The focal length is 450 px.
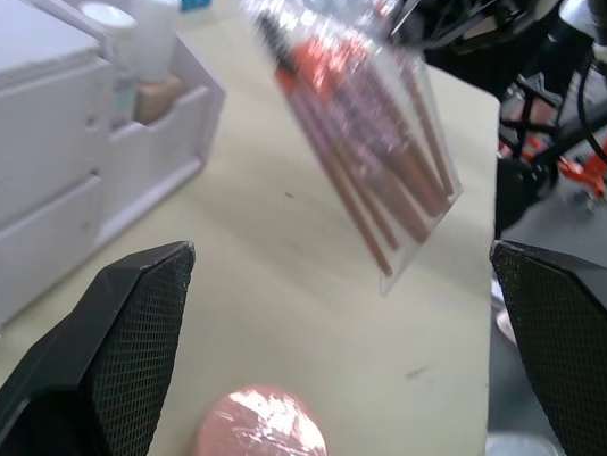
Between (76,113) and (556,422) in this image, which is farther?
(76,113)

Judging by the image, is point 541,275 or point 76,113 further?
point 76,113

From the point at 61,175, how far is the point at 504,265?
0.17 metres

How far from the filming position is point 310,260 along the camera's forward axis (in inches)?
11.59

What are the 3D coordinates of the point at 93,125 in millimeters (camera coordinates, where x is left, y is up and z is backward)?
(87, 42, -183)

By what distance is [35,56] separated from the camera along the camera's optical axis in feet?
0.48

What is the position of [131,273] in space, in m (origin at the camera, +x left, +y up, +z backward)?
(0.029, -0.007, -0.075)

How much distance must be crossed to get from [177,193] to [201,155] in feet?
0.12

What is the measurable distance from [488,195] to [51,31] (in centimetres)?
39.4

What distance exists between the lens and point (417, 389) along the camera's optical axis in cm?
24.6

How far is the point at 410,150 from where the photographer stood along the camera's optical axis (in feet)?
0.69

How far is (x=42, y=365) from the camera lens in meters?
0.06

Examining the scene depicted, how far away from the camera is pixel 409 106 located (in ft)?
0.67

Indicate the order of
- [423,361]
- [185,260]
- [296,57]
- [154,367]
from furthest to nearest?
[423,361]
[296,57]
[185,260]
[154,367]

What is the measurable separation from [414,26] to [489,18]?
6.1 cm

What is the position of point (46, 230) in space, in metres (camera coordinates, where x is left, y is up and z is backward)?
(0.107, -0.001, -0.185)

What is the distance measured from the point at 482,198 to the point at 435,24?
0.27m

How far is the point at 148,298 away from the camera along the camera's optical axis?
0.07 metres

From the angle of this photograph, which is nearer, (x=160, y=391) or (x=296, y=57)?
(x=160, y=391)

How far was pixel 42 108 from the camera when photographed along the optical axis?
0.15 m

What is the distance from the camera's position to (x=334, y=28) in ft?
0.59

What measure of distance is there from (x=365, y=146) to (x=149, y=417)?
0.478 feet

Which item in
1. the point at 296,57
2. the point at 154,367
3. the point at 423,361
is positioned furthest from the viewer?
the point at 423,361
